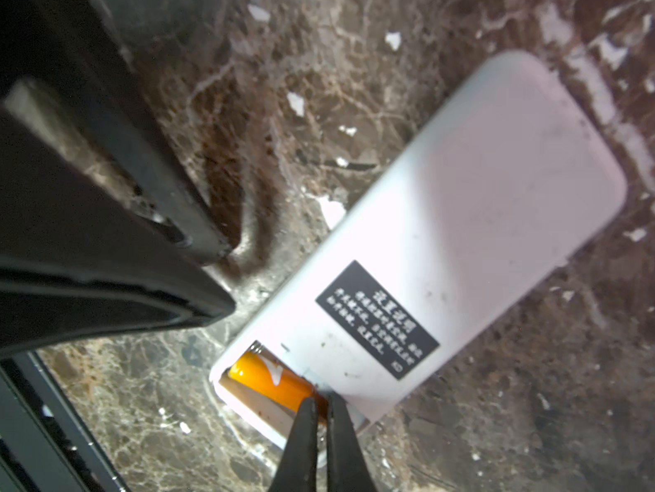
the label at (357, 302) left/right from fingers:
1.2 centimetres right
pre-approach end effector alignment for the orange battery at (266, 376):
1.6 centimetres left, then 1.3 centimetres up
the label at (357, 302) height off gripper centerline, wrist view:
3.8 centimetres up
forward gripper travel left to the label at (357, 302):
0.6 centimetres
